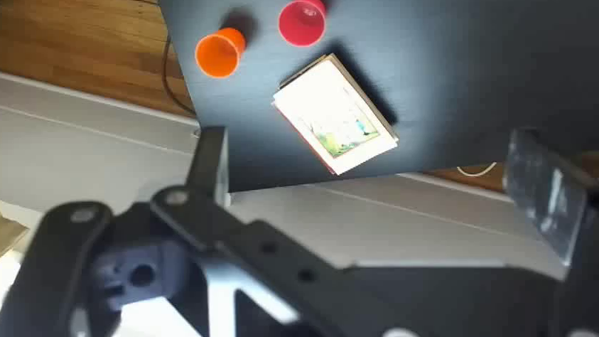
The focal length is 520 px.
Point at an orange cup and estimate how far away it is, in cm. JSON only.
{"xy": [217, 52], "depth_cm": 92.5}
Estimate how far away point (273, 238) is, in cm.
9.4
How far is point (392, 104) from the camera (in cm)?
93.2
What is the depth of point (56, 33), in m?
1.70
